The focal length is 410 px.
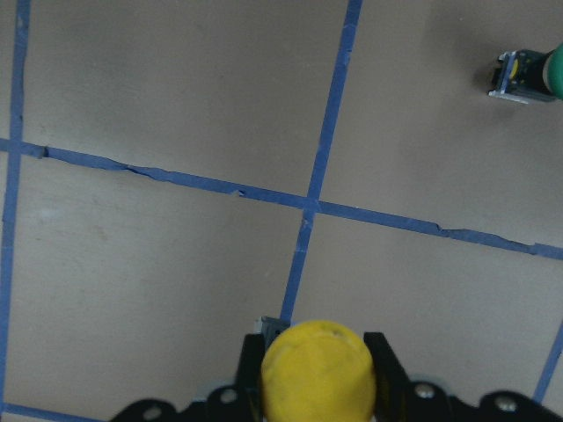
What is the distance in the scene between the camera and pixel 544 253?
33.8 cm

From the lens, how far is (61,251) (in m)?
0.341

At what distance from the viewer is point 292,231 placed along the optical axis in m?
0.336

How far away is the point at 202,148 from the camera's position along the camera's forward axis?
12.67 inches

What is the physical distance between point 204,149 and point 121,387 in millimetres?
228

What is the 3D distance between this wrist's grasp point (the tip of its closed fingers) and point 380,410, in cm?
3.4

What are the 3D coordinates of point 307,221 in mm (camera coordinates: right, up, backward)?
(20, -9, -334)

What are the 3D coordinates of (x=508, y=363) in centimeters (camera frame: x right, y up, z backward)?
(19.9, -13.5, -36.0)

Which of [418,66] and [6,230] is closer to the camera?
[418,66]

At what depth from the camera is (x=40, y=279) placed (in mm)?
346

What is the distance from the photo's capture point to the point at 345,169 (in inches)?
12.78

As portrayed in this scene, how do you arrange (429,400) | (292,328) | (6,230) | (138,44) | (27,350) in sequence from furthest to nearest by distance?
(27,350) → (6,230) → (138,44) → (292,328) → (429,400)

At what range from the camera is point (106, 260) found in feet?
1.123

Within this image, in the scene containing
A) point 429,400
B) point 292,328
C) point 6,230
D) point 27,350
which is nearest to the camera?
point 429,400

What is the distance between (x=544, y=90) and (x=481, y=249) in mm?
132

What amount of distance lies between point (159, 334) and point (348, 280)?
0.559 ft

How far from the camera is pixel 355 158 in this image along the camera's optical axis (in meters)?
0.323

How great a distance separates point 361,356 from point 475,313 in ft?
0.855

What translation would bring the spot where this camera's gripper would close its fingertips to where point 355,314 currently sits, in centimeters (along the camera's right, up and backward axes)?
(5.0, -3.1, -19.1)

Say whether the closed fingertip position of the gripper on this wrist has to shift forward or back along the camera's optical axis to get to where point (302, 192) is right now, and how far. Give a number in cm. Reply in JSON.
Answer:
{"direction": "forward", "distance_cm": 16.9}

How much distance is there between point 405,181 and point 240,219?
13.6 centimetres

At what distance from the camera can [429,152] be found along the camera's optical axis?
321 millimetres

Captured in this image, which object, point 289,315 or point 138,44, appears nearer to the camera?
point 138,44

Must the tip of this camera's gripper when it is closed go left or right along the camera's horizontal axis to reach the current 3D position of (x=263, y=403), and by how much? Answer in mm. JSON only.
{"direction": "left", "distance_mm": 18}

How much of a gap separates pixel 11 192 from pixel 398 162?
31.2cm

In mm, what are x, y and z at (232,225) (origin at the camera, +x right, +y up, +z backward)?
(-41, -12, -335)

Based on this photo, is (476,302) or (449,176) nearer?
(449,176)
